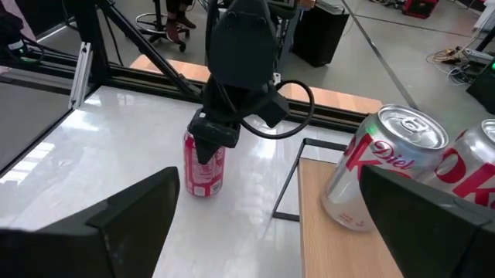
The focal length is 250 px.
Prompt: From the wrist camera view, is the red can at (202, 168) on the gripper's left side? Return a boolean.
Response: true

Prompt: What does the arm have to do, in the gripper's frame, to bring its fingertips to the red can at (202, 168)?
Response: left: 2.8 inches, down: 4.4 inches, forward: 9.0 inches

